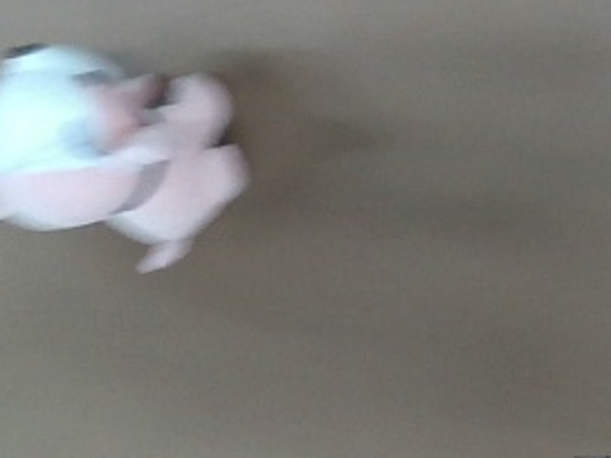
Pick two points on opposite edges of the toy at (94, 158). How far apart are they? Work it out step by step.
Actual size ≈ 10.3 cm
Opposite edges: (82, 225), (113, 64)
Apparent size = sqrt((113 - 82)^2 + (225 - 64)^2) = 164 px
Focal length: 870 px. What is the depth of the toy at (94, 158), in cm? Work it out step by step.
Depth = focal length * actual size / apparent size = 870 * 10.3 / 164 = 54.6 cm
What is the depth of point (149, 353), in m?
0.730
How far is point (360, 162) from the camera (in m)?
0.622
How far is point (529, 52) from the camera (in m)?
0.563
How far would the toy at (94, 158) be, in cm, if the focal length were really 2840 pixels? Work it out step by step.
Depth = focal length * actual size / apparent size = 2840 * 10.3 / 164 = 178.4 cm
